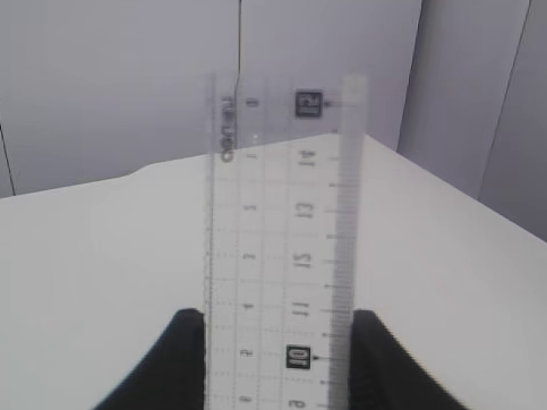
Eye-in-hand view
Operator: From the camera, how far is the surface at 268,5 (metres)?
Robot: 0.936 metres
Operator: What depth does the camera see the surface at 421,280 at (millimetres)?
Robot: 647 millimetres
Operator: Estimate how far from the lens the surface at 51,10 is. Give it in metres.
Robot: 0.778 metres
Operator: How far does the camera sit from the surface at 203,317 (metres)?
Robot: 0.112 metres
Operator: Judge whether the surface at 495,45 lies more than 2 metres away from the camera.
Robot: nope
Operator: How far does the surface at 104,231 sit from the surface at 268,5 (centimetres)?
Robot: 48.6 centimetres
